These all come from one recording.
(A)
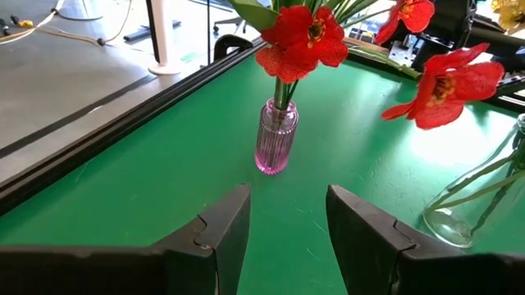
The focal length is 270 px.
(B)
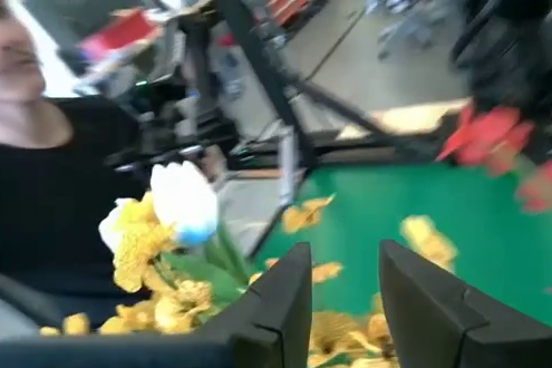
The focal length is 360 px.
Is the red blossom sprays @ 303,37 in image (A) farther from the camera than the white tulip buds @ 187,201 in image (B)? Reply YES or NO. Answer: NO
